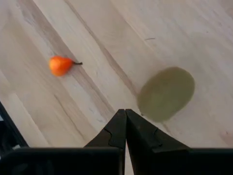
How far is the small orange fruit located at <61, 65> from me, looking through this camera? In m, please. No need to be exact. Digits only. 0.23
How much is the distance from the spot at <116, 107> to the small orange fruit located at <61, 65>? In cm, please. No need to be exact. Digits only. 10
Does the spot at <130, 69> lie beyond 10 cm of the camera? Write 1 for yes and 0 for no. 1
